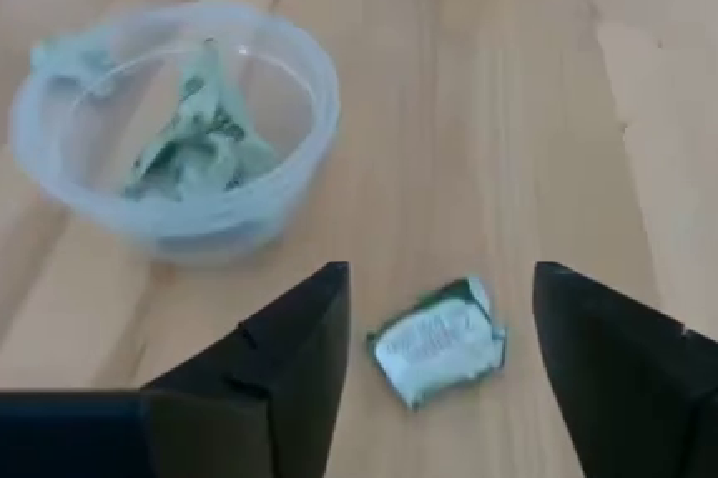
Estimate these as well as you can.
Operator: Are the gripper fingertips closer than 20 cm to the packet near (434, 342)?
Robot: yes
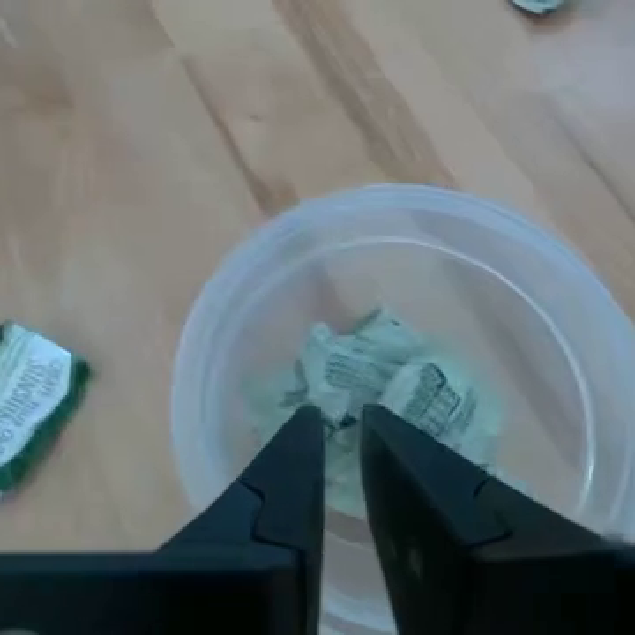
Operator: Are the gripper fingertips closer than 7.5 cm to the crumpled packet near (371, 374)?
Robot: yes
